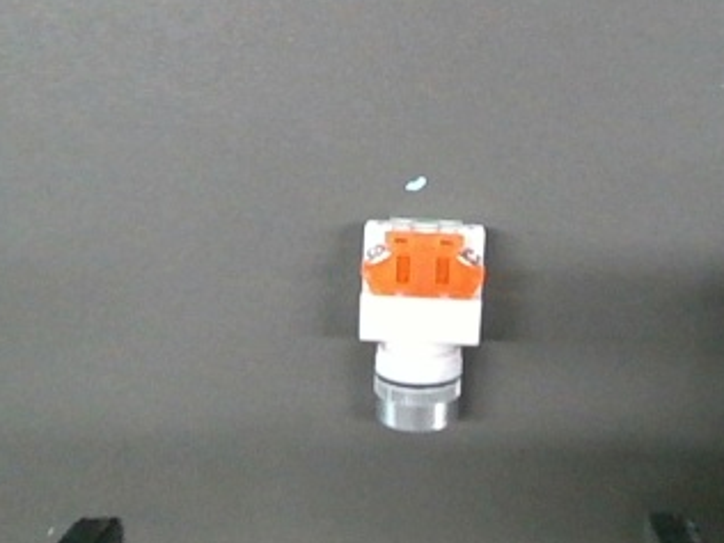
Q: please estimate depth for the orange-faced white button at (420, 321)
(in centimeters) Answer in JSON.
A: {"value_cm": 26.8}
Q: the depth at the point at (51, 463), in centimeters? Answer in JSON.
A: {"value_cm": 31.7}
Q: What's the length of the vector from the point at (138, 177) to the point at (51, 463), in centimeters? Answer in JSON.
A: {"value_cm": 10.5}
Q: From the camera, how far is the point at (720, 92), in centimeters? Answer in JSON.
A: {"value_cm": 27.1}
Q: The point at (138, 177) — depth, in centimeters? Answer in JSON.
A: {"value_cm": 29.3}
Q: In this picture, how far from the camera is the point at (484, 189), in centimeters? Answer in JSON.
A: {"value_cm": 28.4}
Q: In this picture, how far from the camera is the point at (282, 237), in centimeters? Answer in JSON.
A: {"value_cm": 29.3}
